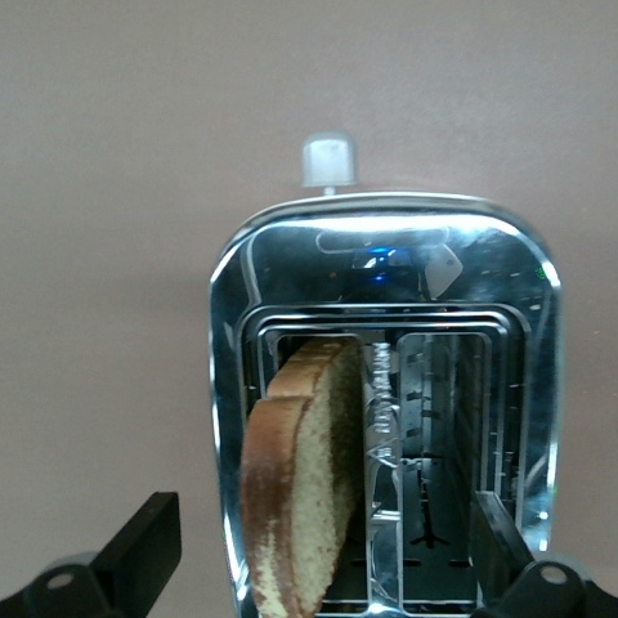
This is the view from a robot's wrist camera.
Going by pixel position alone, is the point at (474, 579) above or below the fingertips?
below
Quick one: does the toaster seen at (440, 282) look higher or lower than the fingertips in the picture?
higher
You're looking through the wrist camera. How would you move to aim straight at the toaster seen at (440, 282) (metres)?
right: 0.043, then up: 0.072
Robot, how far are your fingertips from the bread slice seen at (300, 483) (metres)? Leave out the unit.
0.023
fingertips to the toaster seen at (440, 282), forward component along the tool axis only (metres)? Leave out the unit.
0.040
